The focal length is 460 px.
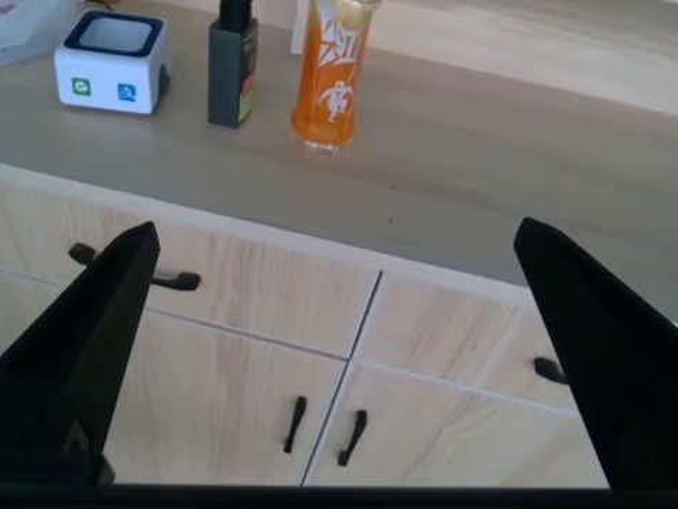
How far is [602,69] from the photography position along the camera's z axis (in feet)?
2.372

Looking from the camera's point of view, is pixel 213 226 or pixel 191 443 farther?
pixel 191 443

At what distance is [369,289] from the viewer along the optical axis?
412 millimetres

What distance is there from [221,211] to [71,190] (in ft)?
0.430

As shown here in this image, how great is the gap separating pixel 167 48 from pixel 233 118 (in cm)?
13.2

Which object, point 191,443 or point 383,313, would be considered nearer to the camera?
point 383,313

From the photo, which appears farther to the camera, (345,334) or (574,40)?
(574,40)

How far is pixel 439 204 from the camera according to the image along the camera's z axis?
461 mm

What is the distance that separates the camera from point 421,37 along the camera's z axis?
72.2 cm

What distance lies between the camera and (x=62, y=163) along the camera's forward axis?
1.317ft

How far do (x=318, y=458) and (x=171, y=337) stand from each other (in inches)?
12.24

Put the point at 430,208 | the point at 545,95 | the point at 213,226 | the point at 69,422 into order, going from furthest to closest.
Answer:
1. the point at 545,95
2. the point at 430,208
3. the point at 213,226
4. the point at 69,422

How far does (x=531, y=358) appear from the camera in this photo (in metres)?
0.449

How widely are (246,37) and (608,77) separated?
57.8 centimetres

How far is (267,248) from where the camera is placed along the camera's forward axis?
388mm

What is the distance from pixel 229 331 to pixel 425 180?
26.0cm

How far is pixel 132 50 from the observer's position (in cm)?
45.9

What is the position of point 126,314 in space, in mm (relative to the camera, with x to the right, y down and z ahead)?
(-46, 13, 96)

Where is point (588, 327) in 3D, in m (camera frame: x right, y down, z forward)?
(0.049, 0.015, 0.095)

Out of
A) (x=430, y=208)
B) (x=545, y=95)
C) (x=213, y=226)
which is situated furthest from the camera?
(x=545, y=95)

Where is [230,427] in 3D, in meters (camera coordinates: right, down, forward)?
(-0.159, 0.253, 0.660)

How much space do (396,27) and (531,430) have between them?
1.941 feet

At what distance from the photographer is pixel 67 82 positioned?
0.442 metres
